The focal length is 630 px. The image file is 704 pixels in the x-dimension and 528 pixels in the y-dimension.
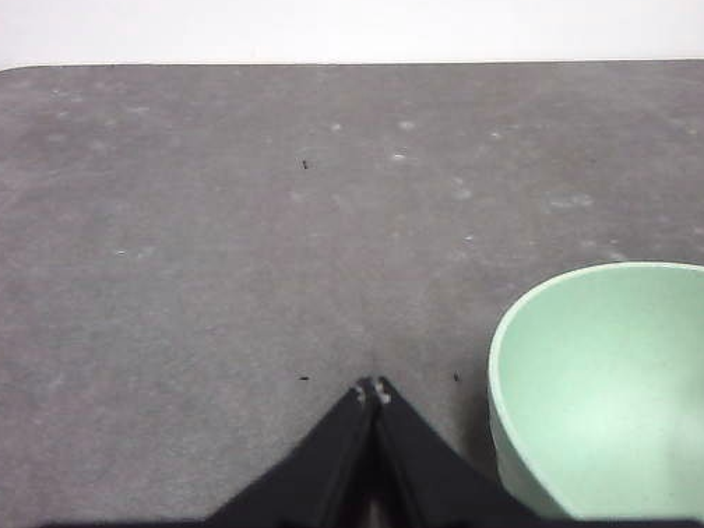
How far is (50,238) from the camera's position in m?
0.427

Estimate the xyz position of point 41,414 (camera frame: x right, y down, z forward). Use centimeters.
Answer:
(-14.1, 6.9, 29.5)

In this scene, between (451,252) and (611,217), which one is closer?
(451,252)

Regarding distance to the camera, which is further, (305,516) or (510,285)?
(510,285)

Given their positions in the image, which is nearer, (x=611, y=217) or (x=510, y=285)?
(x=510, y=285)

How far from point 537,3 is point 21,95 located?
23.13 inches

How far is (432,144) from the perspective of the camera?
0.565 metres

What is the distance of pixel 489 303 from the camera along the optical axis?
1.187 feet

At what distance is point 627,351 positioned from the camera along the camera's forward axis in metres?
0.263

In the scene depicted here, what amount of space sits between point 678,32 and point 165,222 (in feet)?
2.238

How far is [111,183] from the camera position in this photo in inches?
19.60

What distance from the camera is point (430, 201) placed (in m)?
0.471

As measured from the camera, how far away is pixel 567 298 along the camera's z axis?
249 millimetres

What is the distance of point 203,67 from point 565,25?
0.441m

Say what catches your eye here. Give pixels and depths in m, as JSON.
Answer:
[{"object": "green bowl", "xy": [657, 389], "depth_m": 0.264}]

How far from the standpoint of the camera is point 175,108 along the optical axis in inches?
25.37

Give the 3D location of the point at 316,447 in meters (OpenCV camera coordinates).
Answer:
(-0.006, 0.029, 0.098)

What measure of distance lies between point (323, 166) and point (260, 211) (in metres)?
0.088
